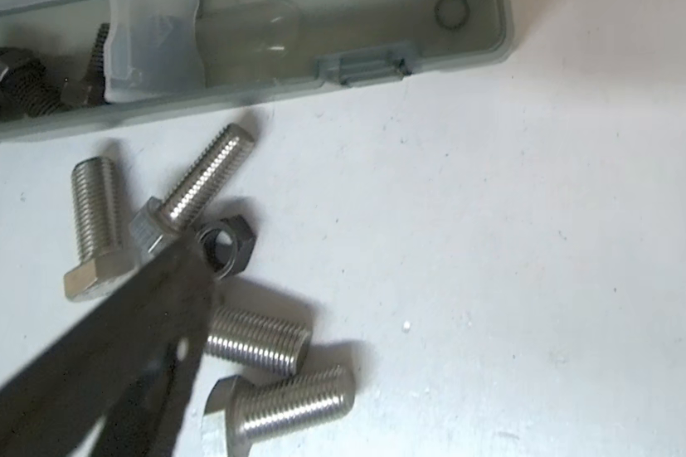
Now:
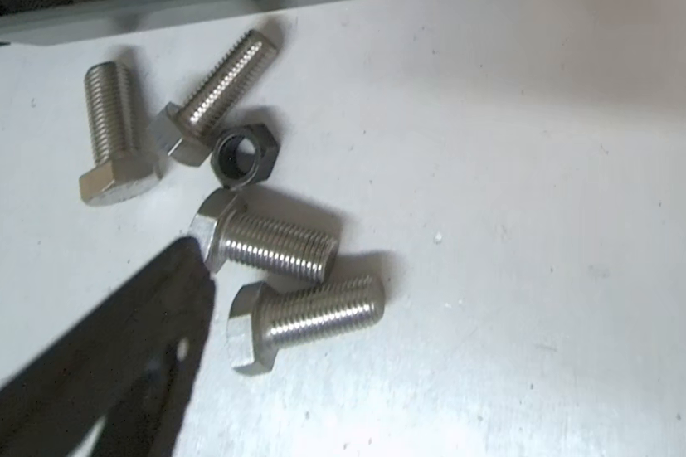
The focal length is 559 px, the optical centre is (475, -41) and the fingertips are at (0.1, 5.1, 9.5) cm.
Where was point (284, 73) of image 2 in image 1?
[260, 164]
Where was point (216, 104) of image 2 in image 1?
[196, 198]
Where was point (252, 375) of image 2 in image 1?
out of view
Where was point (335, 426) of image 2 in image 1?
out of view
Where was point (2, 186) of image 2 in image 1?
out of view
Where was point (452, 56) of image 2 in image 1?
[419, 146]
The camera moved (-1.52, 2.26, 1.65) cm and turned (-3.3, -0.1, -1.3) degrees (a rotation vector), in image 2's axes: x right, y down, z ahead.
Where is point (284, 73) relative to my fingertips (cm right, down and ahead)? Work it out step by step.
Match in image 1: (260, 164)
Lens distortion: small, but non-square pixels can throw off triangulation
Estimated depth ≈ 22.9 cm
Right of the camera ≈ -7.9 cm
Down from the camera ≈ 4.4 cm
Offset = (right, down, depth) - fingertips = (-7.9, 4.4, 22.9) - (0.1, 5.1, 9.5) = (-8.0, -0.7, 13.4) cm
Between the fingers? no
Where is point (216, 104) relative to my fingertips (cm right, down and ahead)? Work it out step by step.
Match in image 1: (196, 198)
Lens distortion: small, but non-square pixels can throw off triangulation
Estimated depth ≈ 21.6 cm
Right of the camera ≈ -10.0 cm
Down from the camera ≈ 5.2 cm
Offset = (right, down, depth) - fingertips = (-10.0, 5.2, 21.6) - (0.1, 5.1, 9.5) = (-10.1, 0.1, 12.1) cm
Between the fingers? no
